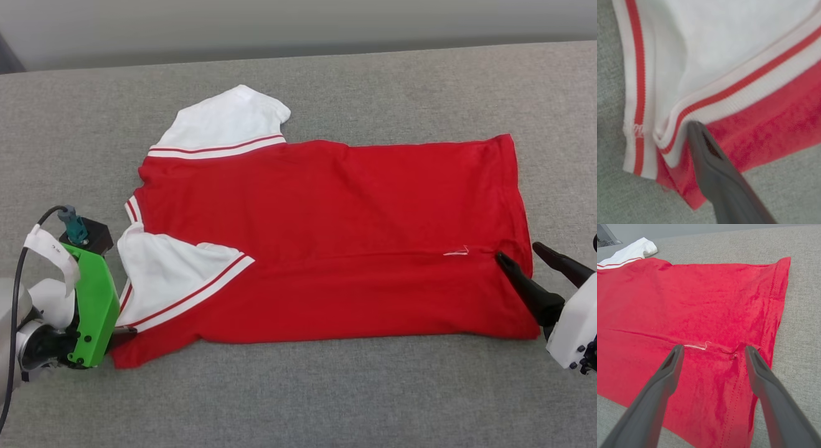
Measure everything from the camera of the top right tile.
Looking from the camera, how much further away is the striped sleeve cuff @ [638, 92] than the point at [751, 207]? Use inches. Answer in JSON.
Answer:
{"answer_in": 0.8}
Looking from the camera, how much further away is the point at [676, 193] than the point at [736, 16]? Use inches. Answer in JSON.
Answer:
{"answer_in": 1.0}
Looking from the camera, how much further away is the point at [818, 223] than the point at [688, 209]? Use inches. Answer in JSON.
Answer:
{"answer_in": 1.8}
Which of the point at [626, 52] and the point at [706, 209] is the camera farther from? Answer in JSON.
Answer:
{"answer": "point at [706, 209]"}
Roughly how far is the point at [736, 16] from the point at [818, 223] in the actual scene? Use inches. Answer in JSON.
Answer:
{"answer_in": 5.7}
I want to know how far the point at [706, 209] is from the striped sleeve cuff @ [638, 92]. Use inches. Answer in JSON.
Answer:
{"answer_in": 3.0}
